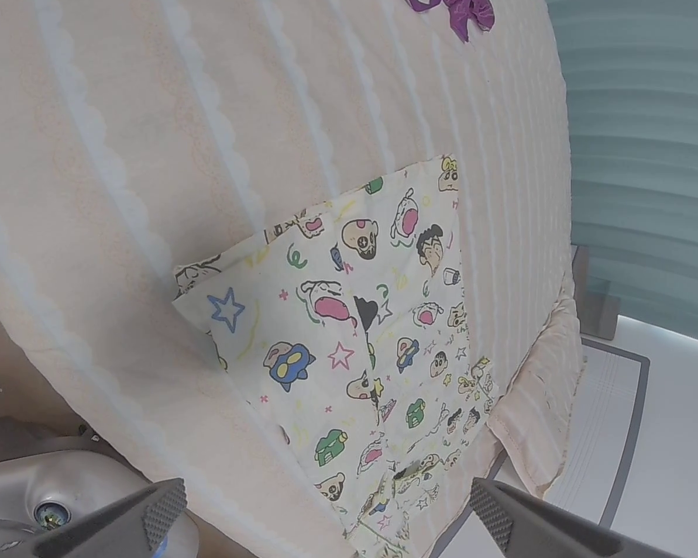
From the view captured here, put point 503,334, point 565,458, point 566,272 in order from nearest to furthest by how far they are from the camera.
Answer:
point 503,334, point 565,458, point 566,272

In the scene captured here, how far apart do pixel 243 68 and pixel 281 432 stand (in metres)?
0.298

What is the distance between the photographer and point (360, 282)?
0.281 metres

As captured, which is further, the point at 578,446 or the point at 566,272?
the point at 566,272

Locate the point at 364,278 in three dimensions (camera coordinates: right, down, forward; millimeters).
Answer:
(14, 0, 285)

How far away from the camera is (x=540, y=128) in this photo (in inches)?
26.73

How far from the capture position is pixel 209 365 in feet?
0.648

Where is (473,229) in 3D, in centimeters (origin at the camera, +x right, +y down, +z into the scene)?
(18.7, -7.8, 45.0)

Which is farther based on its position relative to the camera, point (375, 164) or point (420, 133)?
point (420, 133)

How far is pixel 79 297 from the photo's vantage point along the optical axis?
139 millimetres

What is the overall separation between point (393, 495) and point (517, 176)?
0.634 m

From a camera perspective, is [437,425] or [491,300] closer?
[437,425]

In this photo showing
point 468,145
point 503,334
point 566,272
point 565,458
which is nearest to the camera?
point 468,145

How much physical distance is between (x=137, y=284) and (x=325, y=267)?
13.6cm

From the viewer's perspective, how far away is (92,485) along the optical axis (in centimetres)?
25.7

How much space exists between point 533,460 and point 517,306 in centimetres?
49.2

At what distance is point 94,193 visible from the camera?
0.459 ft

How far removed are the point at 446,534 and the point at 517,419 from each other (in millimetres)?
441

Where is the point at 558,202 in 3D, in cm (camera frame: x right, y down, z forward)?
(67.6, -27.2, 88.8)

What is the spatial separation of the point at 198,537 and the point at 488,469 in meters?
0.904

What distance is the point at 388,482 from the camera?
387mm

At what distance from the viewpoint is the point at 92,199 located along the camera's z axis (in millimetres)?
139

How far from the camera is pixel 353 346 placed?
10.42 inches
